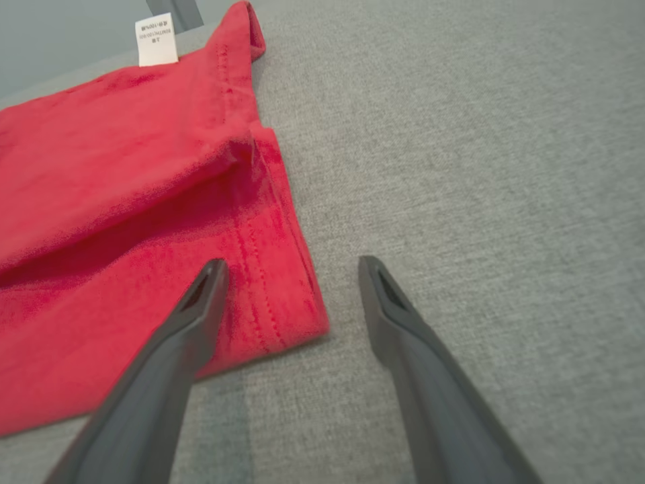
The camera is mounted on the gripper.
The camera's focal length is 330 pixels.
Tell me whether the tag at 156,39 is closer to the camera than the point at 572,226. Return a boolean.
Answer:
false
What distance is the point at 21,310 from the camera at?
Answer:
108 millimetres
What depth would a depth sensor at the camera report for the point at 123,441?
Answer:
53 millimetres
